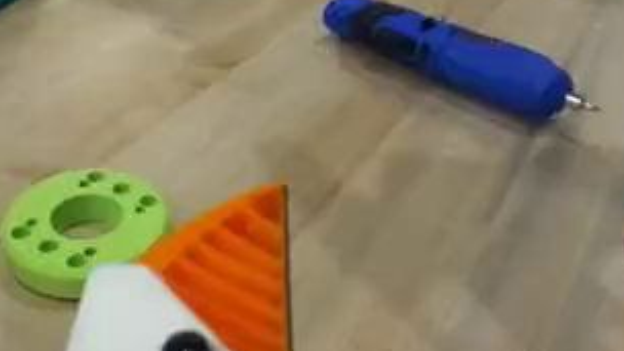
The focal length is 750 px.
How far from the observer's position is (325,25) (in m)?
0.652

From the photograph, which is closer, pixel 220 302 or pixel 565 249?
pixel 220 302

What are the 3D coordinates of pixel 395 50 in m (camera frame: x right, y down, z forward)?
(0.064, -0.097, 0.585)

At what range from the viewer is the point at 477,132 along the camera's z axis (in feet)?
1.754

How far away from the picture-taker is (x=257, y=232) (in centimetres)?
17.1

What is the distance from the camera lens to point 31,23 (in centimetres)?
60.8

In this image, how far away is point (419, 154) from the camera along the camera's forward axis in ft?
1.664

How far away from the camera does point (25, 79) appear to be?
0.541 m

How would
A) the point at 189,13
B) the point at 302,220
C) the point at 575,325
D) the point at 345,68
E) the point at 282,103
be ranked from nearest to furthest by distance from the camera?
the point at 575,325, the point at 302,220, the point at 282,103, the point at 345,68, the point at 189,13

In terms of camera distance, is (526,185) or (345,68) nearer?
(526,185)

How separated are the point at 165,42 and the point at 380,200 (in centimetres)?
24.7

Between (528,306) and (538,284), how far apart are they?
2.0 centimetres

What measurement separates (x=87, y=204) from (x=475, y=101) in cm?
30.1

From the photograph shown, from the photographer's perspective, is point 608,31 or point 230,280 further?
point 608,31

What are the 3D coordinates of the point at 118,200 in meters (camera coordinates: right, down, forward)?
(-0.107, 0.014, 0.410)

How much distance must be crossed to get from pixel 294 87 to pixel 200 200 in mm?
152

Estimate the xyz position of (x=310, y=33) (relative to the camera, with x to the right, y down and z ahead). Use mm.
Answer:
(-1, -120, 636)

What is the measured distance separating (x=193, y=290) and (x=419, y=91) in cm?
44.2

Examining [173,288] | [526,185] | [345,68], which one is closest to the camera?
[173,288]

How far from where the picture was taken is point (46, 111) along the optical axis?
509 mm

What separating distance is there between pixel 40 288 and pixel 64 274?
0.018m

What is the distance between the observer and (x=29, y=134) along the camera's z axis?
0.488 m

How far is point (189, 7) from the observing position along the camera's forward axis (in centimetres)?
65.7
